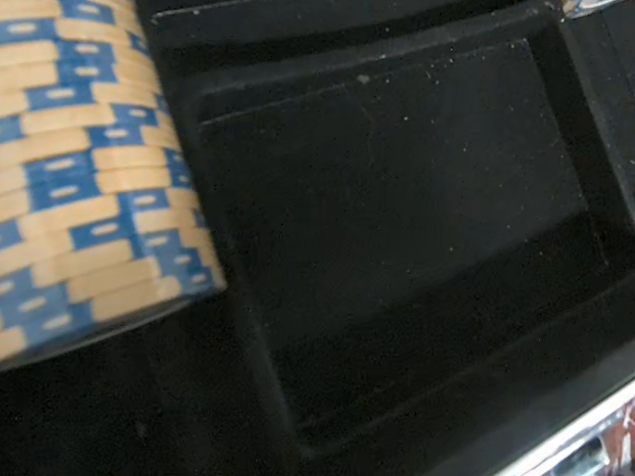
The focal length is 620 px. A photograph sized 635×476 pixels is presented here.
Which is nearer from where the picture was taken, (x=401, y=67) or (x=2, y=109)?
(x=2, y=109)

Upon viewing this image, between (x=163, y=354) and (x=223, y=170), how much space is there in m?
0.037

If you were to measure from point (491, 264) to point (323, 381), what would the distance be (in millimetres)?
48

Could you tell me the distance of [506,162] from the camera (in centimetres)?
15.6

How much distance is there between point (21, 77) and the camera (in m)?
0.101

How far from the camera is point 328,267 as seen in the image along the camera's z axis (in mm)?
144

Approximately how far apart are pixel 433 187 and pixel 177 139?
0.202 feet

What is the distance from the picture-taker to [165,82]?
0.123m

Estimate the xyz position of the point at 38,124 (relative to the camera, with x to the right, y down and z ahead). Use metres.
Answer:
(-0.038, -0.016, 0.100)

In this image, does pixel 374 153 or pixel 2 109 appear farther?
pixel 374 153

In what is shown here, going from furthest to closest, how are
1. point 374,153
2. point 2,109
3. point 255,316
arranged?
point 374,153, point 255,316, point 2,109

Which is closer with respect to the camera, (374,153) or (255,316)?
(255,316)

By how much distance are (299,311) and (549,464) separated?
0.060 meters

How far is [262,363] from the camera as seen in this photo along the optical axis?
4.99 inches

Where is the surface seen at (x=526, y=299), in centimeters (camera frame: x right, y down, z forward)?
(5.3, 1.5, 15.2)

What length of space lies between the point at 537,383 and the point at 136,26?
9.9cm

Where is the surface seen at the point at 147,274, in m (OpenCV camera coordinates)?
(-0.023, 0.004, 0.102)

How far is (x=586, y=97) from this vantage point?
15.2 cm

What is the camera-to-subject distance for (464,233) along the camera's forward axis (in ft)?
0.498

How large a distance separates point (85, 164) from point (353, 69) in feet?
0.212

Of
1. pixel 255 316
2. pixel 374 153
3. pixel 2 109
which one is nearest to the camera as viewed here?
pixel 2 109

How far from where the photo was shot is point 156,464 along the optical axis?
0.408ft

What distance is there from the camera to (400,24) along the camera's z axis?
5.91 inches
